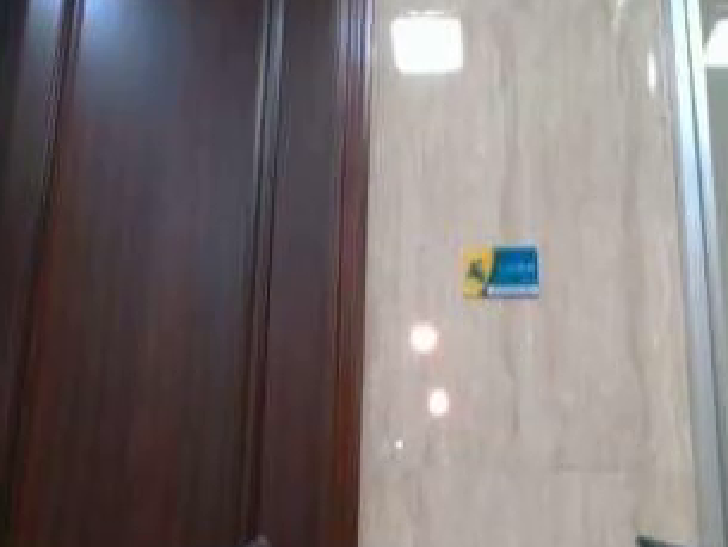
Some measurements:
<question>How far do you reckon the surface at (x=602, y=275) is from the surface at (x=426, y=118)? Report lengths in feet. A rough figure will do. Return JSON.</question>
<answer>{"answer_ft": 1}</answer>
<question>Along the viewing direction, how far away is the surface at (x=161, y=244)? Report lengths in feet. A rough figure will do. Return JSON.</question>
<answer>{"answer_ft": 5}</answer>
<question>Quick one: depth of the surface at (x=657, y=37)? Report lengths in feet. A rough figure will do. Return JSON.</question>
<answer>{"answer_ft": 4}</answer>
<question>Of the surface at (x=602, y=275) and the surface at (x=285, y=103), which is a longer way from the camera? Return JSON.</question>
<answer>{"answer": "surface at (x=285, y=103)"}</answer>
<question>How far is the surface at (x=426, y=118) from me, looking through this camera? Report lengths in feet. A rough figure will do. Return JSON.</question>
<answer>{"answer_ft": 4}</answer>
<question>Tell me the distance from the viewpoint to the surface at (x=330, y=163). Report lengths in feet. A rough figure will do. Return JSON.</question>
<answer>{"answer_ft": 5}</answer>
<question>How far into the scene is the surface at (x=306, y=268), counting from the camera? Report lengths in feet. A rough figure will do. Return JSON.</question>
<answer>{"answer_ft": 4}</answer>
